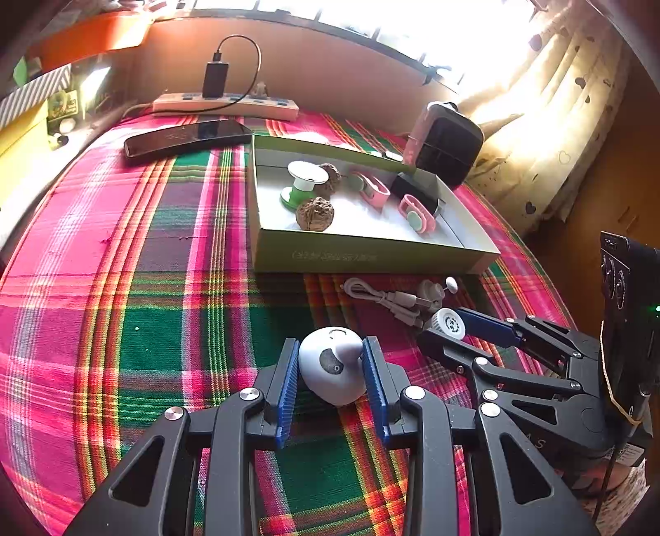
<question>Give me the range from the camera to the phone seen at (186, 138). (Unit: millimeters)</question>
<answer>The depth at the phone seen at (186, 138) is 220 mm.</answer>
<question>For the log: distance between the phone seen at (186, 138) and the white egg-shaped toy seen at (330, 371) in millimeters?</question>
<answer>The distance of the phone seen at (186, 138) from the white egg-shaped toy seen at (330, 371) is about 280 mm.</answer>
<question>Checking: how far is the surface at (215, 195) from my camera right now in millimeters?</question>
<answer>The depth at the surface at (215, 195) is 192 mm.</answer>
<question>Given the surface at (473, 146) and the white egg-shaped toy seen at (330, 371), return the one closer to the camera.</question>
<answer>Out of the surface at (473, 146) and the white egg-shaped toy seen at (330, 371), closest to the camera is the white egg-shaped toy seen at (330, 371).</answer>
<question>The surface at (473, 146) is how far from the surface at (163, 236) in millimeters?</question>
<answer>The distance from the surface at (163, 236) to the surface at (473, 146) is 417 mm.</answer>
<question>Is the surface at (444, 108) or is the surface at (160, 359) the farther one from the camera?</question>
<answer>Of the surface at (444, 108) and the surface at (160, 359), the camera is farther from the surface at (444, 108).</answer>
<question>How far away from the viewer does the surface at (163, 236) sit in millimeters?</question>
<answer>Measured from the camera, the surface at (163, 236) is 149 mm away.</answer>
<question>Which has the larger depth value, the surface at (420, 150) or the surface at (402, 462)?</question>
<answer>For the surface at (420, 150) versus the surface at (402, 462), the deeper object is the surface at (420, 150).</answer>
